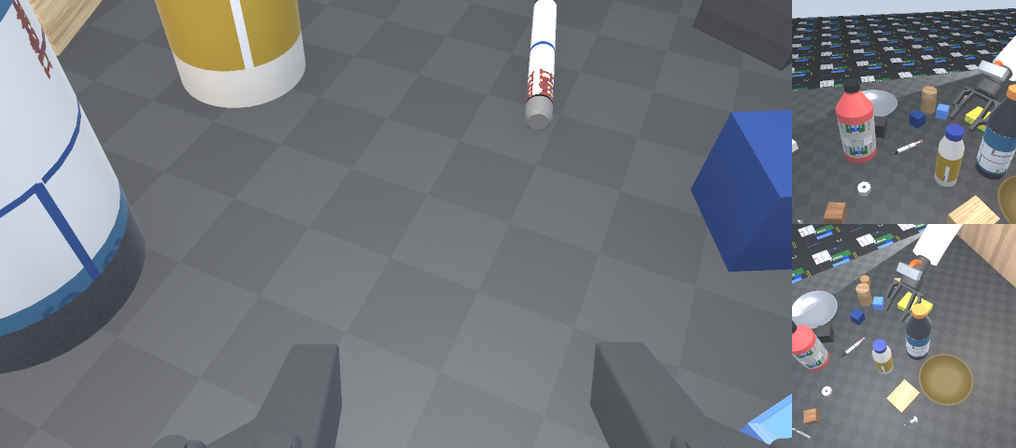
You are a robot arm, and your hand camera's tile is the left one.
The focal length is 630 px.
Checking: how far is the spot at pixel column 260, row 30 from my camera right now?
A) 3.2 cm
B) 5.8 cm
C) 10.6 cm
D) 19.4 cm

D

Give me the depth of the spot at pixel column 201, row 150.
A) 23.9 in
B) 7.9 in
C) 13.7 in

B

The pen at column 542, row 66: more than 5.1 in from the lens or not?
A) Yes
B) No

A

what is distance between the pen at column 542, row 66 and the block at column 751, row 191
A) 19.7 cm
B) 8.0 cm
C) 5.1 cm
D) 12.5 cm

B

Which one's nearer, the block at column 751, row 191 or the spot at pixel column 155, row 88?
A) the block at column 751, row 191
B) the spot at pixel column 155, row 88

A

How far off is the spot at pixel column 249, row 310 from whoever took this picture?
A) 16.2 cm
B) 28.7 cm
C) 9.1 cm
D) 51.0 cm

A

